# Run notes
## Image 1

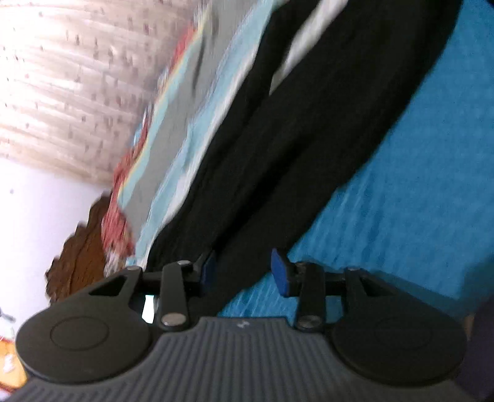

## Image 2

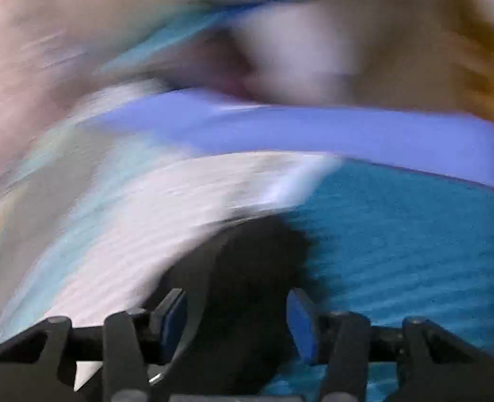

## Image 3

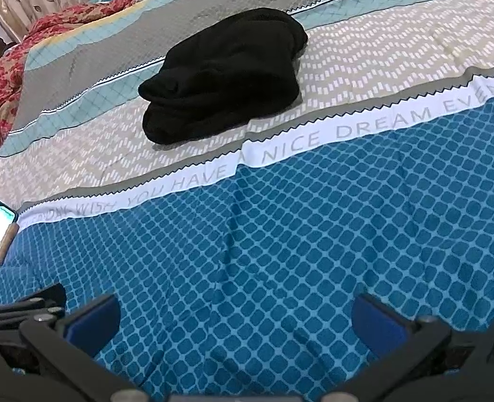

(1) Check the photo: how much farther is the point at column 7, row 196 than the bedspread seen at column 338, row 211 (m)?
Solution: The additional distance from the camera to the point at column 7, row 196, beyond the bedspread seen at column 338, row 211, is 0.206 m.
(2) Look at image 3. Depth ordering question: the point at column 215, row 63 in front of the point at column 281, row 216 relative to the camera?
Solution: no
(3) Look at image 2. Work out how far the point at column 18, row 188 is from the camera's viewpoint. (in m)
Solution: Along the camera's viewing axis, the point at column 18, row 188 is 0.670 m out.
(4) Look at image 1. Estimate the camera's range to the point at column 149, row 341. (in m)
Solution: The estimated depth of the point at column 149, row 341 from the camera is 0.047 m.
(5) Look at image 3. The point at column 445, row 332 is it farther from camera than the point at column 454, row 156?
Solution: no
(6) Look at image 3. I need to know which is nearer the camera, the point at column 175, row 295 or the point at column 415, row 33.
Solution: Between the point at column 175, row 295 and the point at column 415, row 33, the one closer to the camera is the point at column 175, row 295.
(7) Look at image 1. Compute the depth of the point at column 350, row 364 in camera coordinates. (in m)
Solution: Relative to the camera, the point at column 350, row 364 sits at a depth of 0.039 m.
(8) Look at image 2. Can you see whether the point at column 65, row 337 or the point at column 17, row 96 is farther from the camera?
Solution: Looking at the point at column 65, row 337 and the point at column 17, row 96, the one further back is the point at column 17, row 96.
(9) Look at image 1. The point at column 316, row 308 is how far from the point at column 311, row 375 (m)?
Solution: Taking depth into account, the point at column 311, row 375 and the point at column 316, row 308 are 0.026 m apart.
